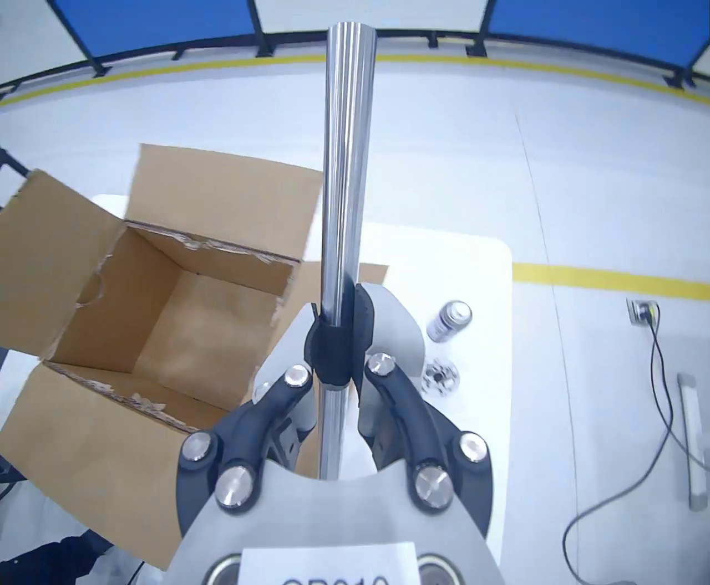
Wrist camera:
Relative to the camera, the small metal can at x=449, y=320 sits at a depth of 38.4 cm.
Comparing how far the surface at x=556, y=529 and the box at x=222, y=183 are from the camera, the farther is the surface at x=556, y=529.
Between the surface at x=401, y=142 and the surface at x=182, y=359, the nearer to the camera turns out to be the surface at x=182, y=359.
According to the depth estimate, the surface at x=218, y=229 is 38.4 cm from the camera.
